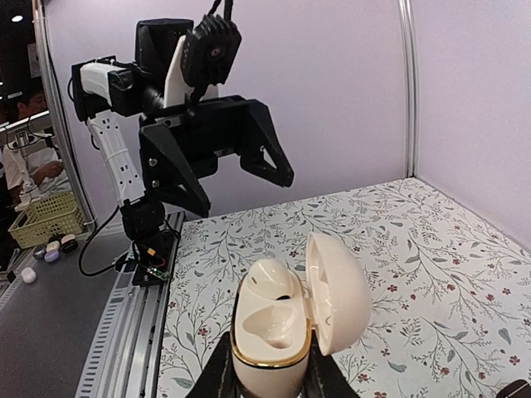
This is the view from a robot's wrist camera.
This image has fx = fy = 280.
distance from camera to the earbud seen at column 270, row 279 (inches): 3.5
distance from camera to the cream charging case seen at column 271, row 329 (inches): 3.0
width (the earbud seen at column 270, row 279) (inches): 0.6
